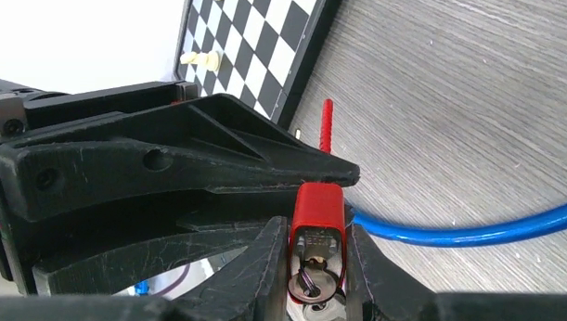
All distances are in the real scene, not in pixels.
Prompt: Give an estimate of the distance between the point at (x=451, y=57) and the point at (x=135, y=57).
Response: Approximately 0.675 m.

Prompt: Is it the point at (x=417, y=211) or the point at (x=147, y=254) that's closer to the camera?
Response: The point at (x=147, y=254), I think.

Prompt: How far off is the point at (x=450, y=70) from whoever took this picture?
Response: I'd say 0.253 m.

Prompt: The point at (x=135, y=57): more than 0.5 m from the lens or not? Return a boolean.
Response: True

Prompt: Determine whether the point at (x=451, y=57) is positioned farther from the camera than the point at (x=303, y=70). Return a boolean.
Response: False

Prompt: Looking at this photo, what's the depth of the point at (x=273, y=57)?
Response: About 0.403 m from the camera.

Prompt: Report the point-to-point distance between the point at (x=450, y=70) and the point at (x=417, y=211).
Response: That's roughly 0.097 m.

